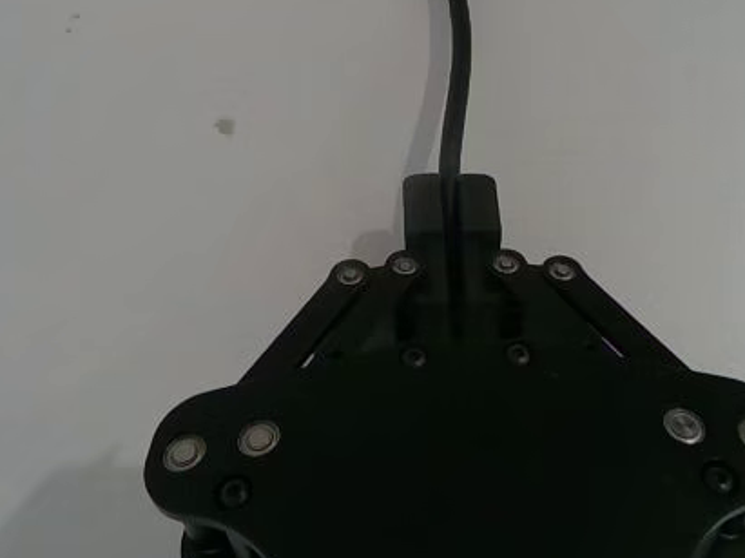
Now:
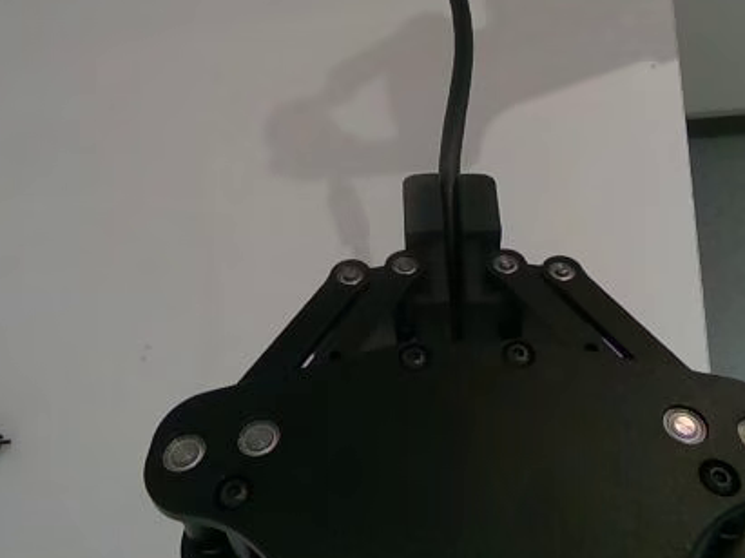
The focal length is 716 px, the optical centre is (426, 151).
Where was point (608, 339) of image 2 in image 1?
on the gripper
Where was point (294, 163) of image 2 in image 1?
out of view
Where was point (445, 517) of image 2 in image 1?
on the gripper
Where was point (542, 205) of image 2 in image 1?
out of view
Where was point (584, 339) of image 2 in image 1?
on the gripper
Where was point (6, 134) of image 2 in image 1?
out of view
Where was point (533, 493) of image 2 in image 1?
on the gripper
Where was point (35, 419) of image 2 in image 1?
out of view
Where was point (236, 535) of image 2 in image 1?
on the gripper
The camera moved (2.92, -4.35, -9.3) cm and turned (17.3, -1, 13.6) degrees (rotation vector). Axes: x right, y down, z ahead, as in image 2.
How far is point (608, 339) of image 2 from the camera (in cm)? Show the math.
Match in image 1: it moves with the camera, so can't triangulate
Depth by eye ≈ 14.0 cm
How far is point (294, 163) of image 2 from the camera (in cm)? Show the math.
Match in image 1: out of view, so can't triangulate
Depth by eye ≈ 35.0 cm
